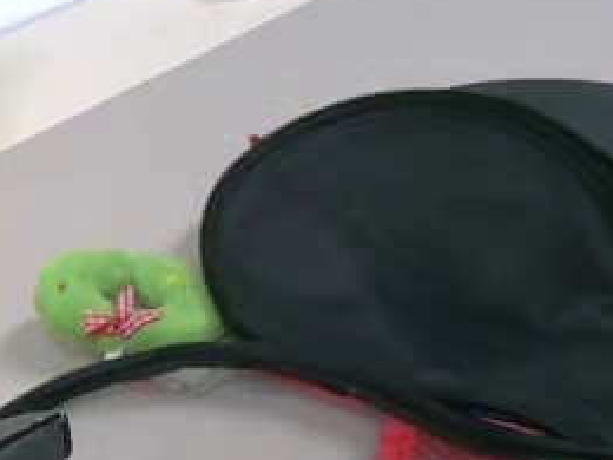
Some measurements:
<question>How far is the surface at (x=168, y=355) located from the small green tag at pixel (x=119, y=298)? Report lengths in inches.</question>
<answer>1.6</answer>
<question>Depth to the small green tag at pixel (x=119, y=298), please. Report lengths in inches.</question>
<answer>14.4</answer>
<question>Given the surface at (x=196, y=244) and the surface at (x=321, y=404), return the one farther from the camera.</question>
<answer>surface at (x=196, y=244)</answer>
